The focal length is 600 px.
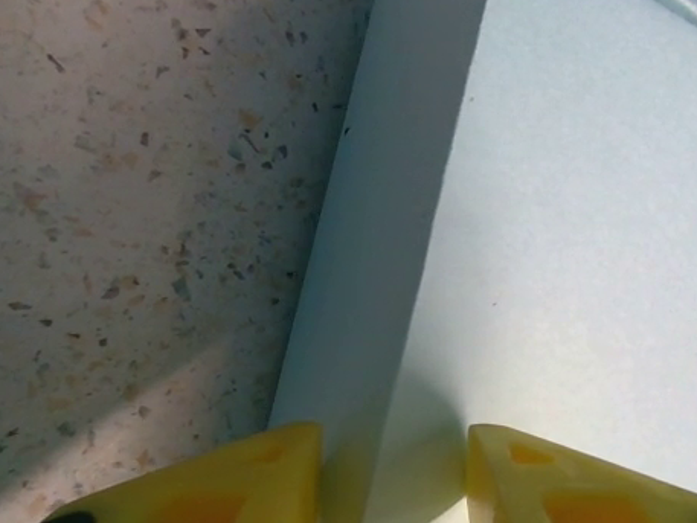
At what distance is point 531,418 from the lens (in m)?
0.103

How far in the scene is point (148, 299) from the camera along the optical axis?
0.353 ft

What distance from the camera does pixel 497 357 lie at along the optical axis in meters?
0.098

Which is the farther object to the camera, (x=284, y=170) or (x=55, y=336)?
(x=284, y=170)

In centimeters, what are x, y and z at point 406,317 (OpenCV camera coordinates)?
(0.9, 0.9, 9.1)

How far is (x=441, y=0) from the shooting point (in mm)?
99

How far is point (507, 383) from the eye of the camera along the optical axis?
99mm

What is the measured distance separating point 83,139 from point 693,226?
0.112 m

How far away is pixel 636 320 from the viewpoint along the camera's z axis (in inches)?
4.30

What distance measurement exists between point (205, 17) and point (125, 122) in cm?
2.5

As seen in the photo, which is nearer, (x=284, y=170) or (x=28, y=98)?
(x=28, y=98)

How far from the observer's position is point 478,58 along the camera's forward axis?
0.088 metres

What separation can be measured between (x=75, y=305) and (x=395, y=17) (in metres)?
0.077

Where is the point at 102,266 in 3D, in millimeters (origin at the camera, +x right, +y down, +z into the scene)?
(-41, 1, 102)

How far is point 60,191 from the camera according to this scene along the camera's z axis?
0.319ft

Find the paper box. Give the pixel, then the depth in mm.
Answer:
(586, 221), 101 mm

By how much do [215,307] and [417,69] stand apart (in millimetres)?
58
